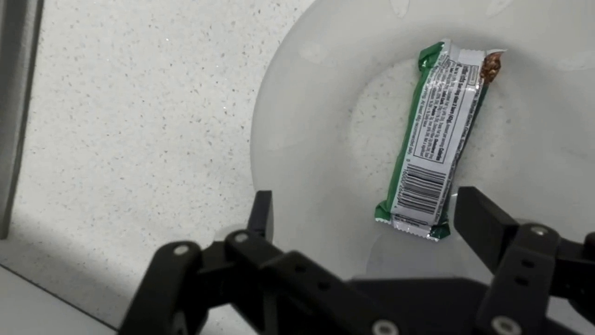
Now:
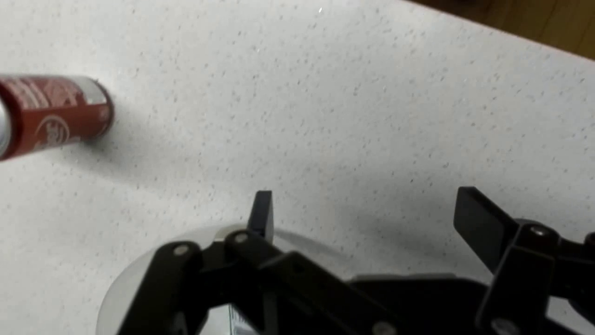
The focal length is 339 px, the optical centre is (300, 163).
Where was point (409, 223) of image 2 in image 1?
out of view
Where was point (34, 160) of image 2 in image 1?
out of view
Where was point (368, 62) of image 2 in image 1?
out of view
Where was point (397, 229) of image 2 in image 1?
out of view
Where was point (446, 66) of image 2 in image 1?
out of view
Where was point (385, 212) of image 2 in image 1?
out of view
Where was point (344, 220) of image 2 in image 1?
out of view
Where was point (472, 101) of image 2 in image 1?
out of view
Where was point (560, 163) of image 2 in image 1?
out of view
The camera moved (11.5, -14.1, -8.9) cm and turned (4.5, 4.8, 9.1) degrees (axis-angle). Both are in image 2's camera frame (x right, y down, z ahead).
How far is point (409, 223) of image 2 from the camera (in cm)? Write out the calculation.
In image 1: out of view, so can't triangulate
Depth by eye ≈ 30.8 cm
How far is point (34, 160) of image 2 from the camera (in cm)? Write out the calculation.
In image 1: out of view, so can't triangulate
Depth by eye ≈ 32.8 cm
